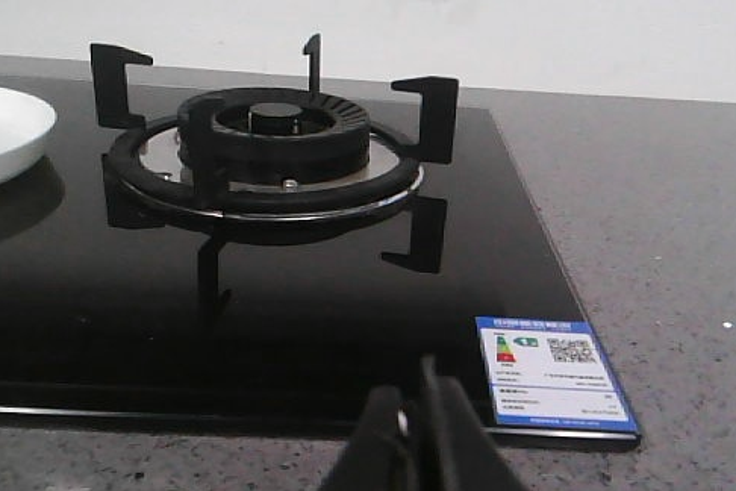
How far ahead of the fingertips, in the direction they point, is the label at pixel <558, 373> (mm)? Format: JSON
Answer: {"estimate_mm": 132}
